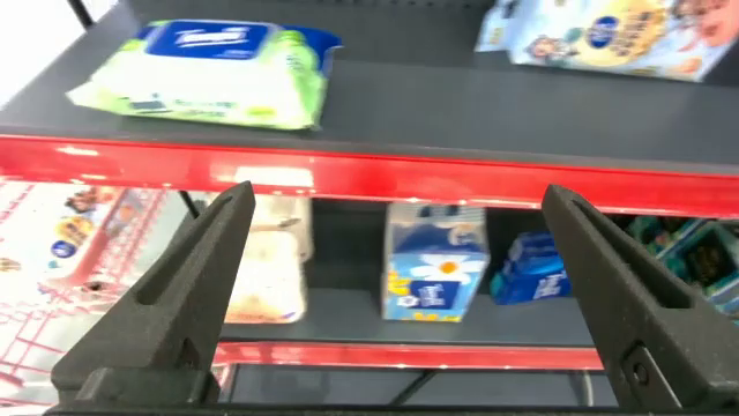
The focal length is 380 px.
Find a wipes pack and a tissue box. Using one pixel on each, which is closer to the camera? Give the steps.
Wipes pack: at (216, 71), depth ≈ 29.3 cm
Tissue box: at (437, 258), depth ≈ 51.1 cm
Compare the depths: 29.3 < 51.1
Closer to the camera: wipes pack
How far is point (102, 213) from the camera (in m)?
0.615
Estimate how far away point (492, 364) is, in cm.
64.5
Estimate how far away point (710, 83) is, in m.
0.419
